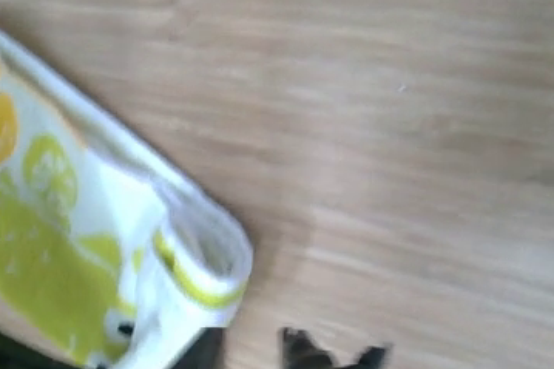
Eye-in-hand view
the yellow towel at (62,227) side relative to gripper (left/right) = Left
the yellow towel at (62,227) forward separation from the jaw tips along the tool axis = 0.119 meters
